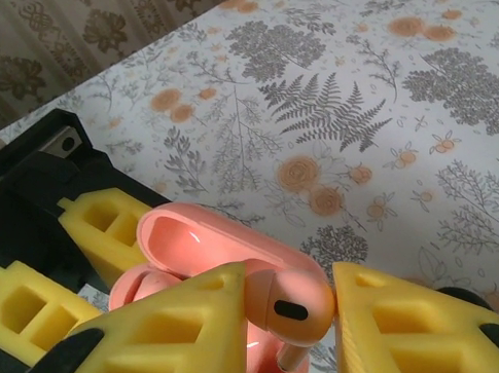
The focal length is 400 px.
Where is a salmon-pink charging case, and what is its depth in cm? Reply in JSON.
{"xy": [186, 239], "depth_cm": 11.8}
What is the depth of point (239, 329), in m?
0.072
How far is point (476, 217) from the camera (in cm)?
30.2
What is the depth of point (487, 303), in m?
0.248
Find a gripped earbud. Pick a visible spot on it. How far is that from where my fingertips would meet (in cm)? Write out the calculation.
Where the fingertips would meet: at (290, 282), depth ≈ 9.3 cm
Gripped earbud: at (289, 303), depth ≈ 8.3 cm
Ahead = object depth - fingertip depth = 8.3 - 9.3 = -1.0 cm
Right of the fingertips ≈ 0.0 cm
Down from the fingertips ≈ 0.1 cm
Total distance = √(ahead² + right² + down²) = √((-1.0)² + 0.0² + 0.1²) = 1.0 cm
